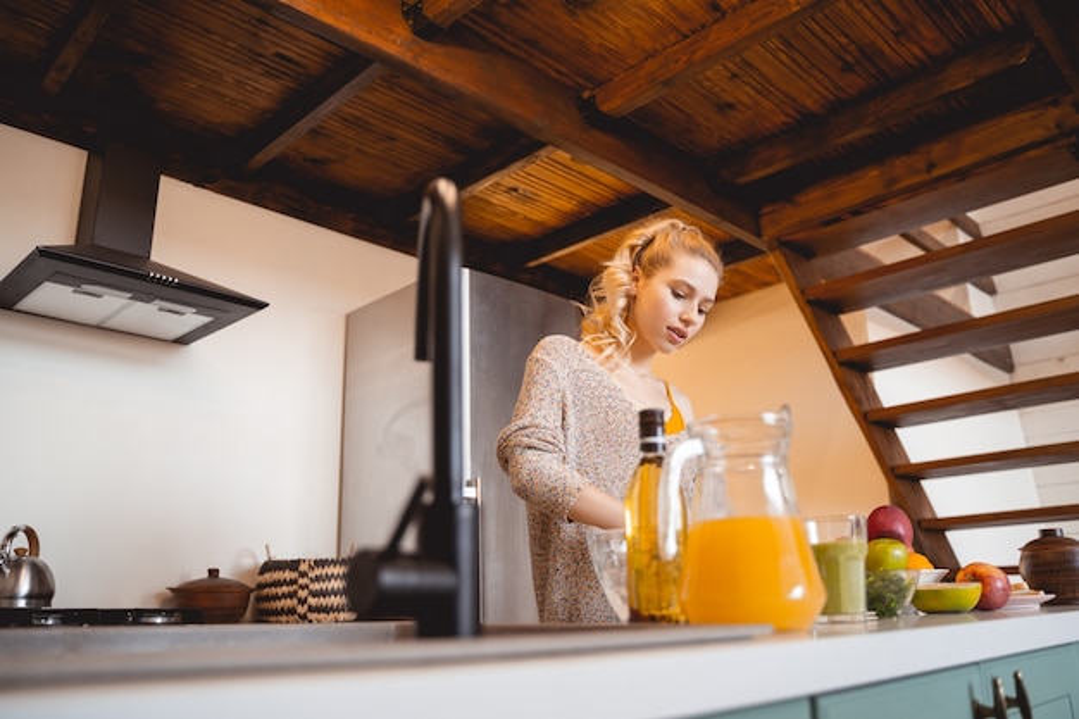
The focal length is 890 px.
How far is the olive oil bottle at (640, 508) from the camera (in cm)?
94.9
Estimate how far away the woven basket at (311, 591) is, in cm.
301.2
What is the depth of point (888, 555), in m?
1.280
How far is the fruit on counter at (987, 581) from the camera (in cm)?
160.0
